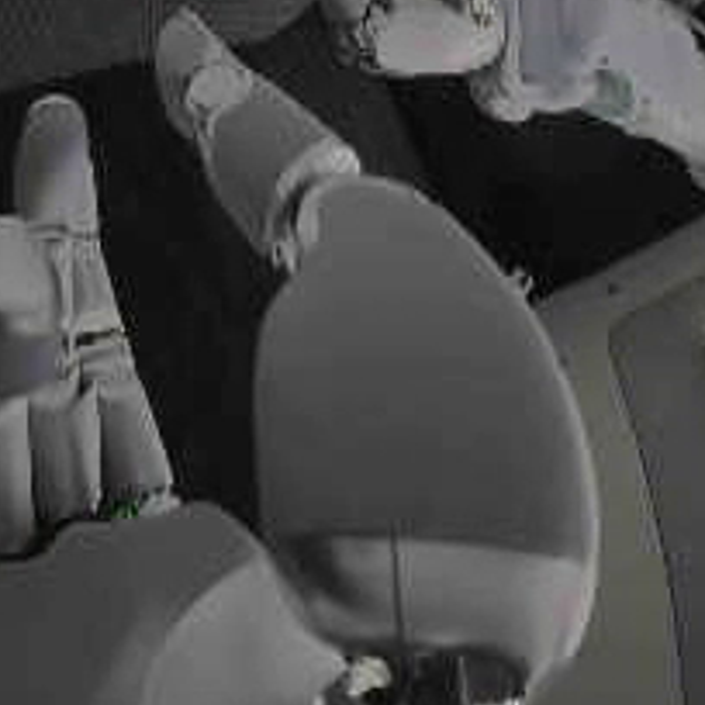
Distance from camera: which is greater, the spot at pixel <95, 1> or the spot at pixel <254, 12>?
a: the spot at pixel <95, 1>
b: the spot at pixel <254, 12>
b
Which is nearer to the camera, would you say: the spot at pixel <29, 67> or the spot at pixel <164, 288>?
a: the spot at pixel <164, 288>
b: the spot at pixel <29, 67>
b
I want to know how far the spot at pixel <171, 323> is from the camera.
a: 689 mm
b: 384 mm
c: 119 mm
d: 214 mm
b
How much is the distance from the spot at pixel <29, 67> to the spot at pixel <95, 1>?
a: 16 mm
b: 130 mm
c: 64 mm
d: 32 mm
c
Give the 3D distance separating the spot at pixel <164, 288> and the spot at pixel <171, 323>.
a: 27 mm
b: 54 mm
a
